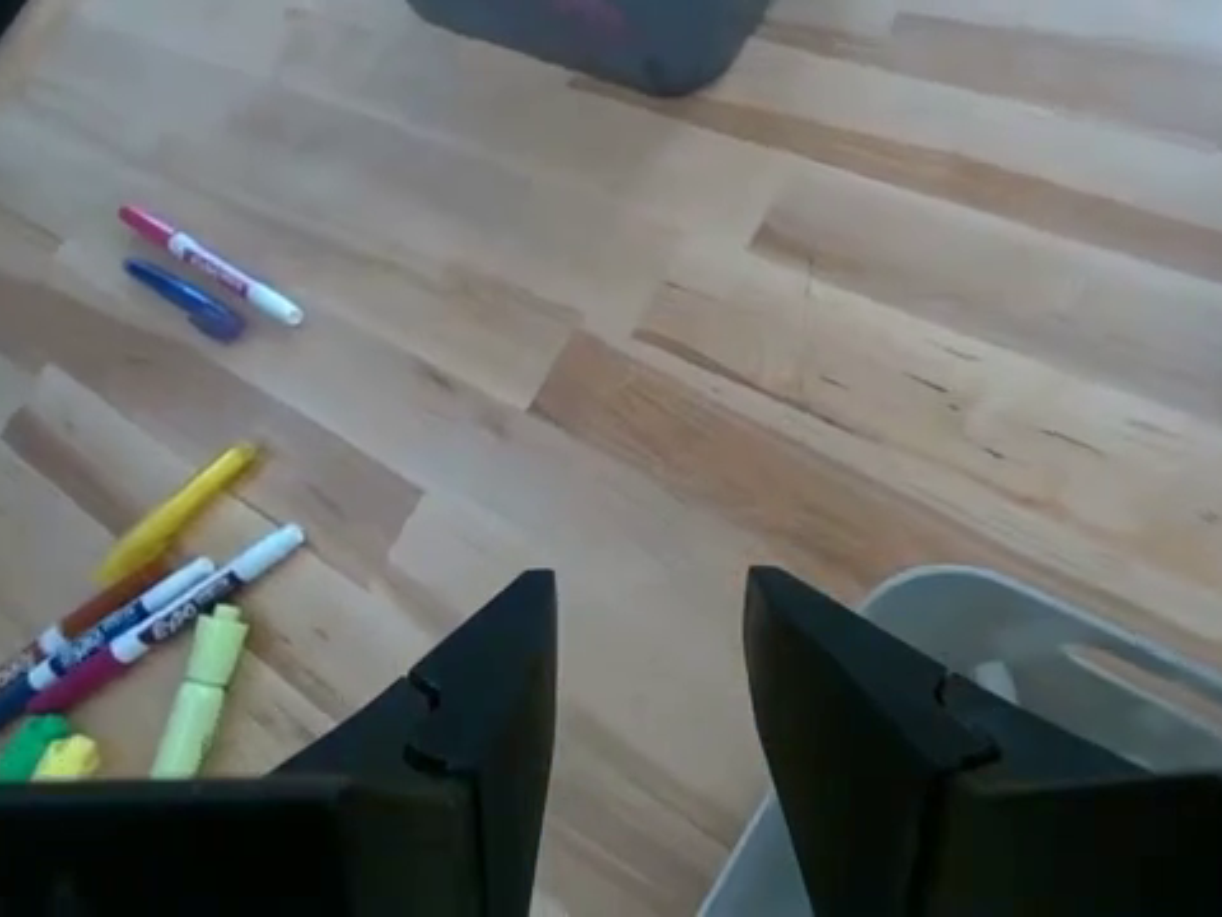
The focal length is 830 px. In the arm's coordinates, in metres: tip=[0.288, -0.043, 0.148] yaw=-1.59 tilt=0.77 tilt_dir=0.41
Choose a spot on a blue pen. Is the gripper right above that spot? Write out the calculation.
Blue pen: at (1, 709)
Spot straight below the gripper: (814, 681)
Error right in the picture ≈ -0.324 m
Error up in the picture ≈ -0.008 m
Picture right, in the arm's axes = (cos(yaw), sin(yaw)) = (cos(-1.59), sin(-1.59)) = (-0.019, -1.000)
Picture up, in the arm's axes = (-sin(yaw), cos(yaw)) = (1.000, -0.019)
Move = error right × picture right + error up × picture up = -0.324 × (-0.019, -1.000) + (-0.008) × (1.000, -0.019) = (-0.002, 0.324) m
Target = tip + move = (0.288, -0.043) + (-0.002, 0.324) = (0.286, 0.281) m
Distance to move = √((-0.002)² + 0.324²) = 0.324 m
Lined up (within 0.02 m)? 0.324 ≥ 0.02, so no
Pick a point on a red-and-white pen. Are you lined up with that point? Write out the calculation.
Red-and-white pen: at (154, 230)
Spot straight below the gripper: (814, 681)
Error right in the picture ≈ -0.291 m
Error up in the picture ≈ 0.214 m
Picture right, in the arm's axes = (cos(yaw), sin(yaw)) = (cos(-1.59), sin(-1.59)) = (-0.019, -1.000)
Picture up, in the arm's axes = (-sin(yaw), cos(yaw)) = (1.000, -0.019)
Move = error right × picture right + error up × picture up = -0.291 × (-0.019, -1.000) + 0.214 × (1.000, -0.019) = (0.220, 0.287) m
Target = tip + move = (0.288, -0.043) + (0.220, 0.287) = (0.508, 0.244) m
Distance to move = √(0.220² + 0.287²) = 0.362 m
Lined up (within 0.02 m)? 0.362 ≥ 0.02, so no
